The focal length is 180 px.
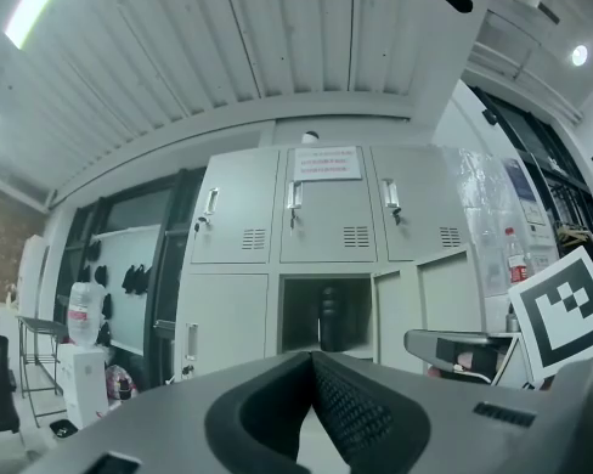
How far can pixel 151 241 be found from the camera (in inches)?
66.30

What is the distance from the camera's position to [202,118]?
5.200ft

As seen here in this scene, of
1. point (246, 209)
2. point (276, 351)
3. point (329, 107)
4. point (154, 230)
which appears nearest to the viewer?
point (276, 351)

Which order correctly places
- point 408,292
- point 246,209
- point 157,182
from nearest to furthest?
point 408,292
point 246,209
point 157,182

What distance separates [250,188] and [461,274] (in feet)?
2.03

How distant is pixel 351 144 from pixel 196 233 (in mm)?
638

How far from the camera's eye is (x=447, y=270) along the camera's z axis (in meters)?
0.26

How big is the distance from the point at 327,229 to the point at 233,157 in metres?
0.48

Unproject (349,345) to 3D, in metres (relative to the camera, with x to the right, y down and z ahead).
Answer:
(0.155, 0.322, 0.473)

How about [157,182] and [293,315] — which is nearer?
[293,315]

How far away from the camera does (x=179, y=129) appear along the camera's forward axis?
1623 mm

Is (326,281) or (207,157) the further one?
(207,157)

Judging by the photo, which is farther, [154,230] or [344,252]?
[154,230]

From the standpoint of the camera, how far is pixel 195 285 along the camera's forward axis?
1.716 ft

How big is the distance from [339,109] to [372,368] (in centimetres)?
173.3

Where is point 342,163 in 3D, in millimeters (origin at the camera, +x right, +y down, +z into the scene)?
(153, -257, 612)

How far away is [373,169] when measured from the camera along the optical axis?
1.924ft

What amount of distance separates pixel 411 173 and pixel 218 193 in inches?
26.80

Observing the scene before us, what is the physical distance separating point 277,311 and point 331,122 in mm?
1545

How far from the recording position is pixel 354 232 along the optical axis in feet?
1.67

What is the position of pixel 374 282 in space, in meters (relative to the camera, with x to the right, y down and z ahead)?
(0.203, 0.116, 0.440)

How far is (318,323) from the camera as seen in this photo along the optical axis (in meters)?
0.50

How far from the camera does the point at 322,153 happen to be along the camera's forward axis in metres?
0.64
